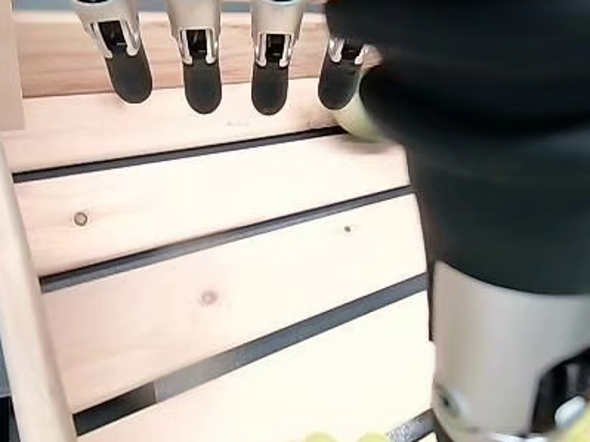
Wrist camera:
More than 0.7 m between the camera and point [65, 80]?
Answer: nope
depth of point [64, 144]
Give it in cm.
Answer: approx. 28.0 cm
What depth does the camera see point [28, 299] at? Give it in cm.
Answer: approx. 11.5 cm
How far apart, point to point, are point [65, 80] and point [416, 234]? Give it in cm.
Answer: approx. 26.2 cm
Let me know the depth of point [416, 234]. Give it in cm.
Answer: approx. 34.5 cm
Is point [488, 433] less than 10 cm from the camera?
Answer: yep
